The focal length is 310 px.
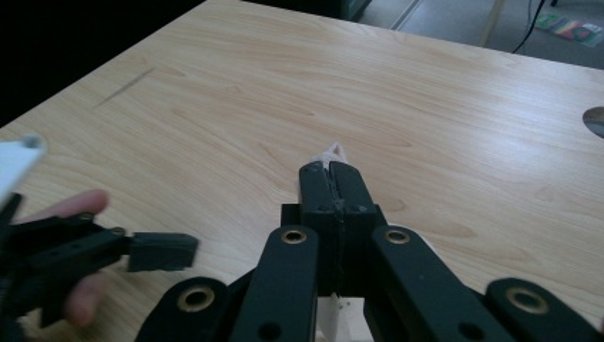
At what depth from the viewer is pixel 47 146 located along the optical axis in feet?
1.04

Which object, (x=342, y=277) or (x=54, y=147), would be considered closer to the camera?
(x=342, y=277)

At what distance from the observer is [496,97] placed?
30.2cm

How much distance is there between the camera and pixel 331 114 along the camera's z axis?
308 millimetres

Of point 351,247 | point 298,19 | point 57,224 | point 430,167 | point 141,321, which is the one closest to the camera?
point 351,247

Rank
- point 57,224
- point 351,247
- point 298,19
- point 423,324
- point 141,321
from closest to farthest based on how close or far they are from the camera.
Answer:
1. point 423,324
2. point 351,247
3. point 57,224
4. point 141,321
5. point 298,19

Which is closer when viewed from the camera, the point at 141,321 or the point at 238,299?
the point at 238,299

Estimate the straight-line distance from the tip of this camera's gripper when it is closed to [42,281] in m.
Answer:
0.14

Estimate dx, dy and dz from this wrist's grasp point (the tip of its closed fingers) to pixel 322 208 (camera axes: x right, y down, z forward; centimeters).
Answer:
(-0.3, 0.3, -3.2)

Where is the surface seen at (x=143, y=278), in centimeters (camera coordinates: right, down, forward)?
(-11.2, 7.7, 21.9)

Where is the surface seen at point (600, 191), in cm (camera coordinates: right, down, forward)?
(22.3, 1.6, 22.9)

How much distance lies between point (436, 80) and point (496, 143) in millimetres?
97

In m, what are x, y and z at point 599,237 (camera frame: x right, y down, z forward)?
(0.201, 0.045, 0.208)

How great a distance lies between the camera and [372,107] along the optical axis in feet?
1.02

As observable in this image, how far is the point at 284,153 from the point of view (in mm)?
282

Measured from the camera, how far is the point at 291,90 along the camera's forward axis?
0.34 m

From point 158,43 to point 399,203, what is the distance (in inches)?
15.58

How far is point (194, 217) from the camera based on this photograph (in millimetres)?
247

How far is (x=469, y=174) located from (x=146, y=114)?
1.059ft

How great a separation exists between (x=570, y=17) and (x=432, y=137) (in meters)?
1.94

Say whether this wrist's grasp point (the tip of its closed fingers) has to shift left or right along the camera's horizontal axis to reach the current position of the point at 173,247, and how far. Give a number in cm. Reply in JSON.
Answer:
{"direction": "left", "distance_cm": 8.8}

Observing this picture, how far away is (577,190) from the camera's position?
0.23 metres

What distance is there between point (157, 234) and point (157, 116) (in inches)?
7.21

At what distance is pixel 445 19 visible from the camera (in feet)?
5.49

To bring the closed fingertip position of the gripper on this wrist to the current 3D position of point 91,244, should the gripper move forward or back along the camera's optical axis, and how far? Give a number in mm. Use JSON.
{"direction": "forward", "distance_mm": 52}

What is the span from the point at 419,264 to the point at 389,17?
6.308 feet

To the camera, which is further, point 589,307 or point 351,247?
point 589,307
